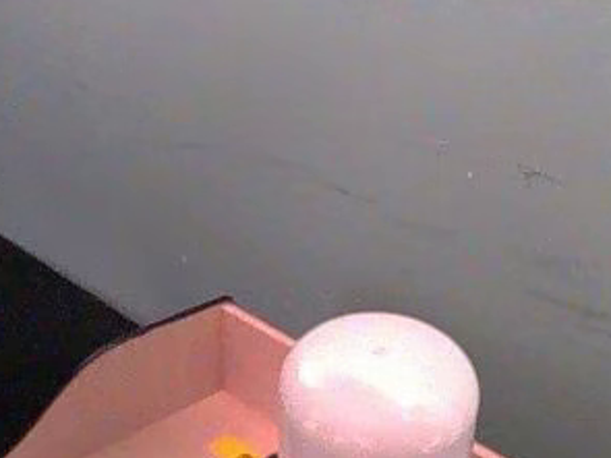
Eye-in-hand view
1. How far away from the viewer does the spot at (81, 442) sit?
around 39.4 centimetres
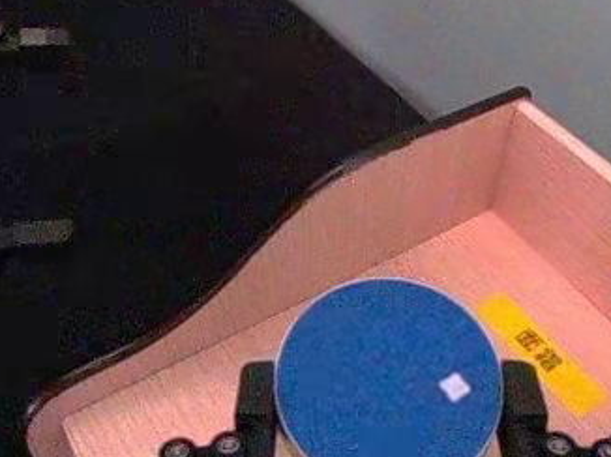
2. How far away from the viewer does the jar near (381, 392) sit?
around 15.6 centimetres
